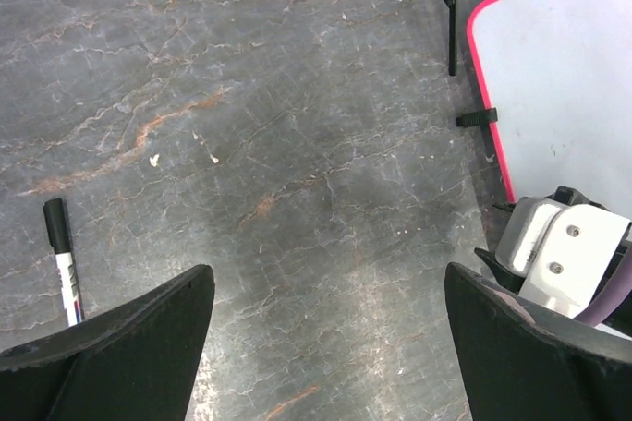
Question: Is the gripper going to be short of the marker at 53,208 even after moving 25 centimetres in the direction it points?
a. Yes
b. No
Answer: b

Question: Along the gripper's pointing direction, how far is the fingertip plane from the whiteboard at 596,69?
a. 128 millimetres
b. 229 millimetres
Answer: b

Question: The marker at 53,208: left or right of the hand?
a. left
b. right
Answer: a

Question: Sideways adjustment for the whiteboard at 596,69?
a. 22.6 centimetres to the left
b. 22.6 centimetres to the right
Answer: b

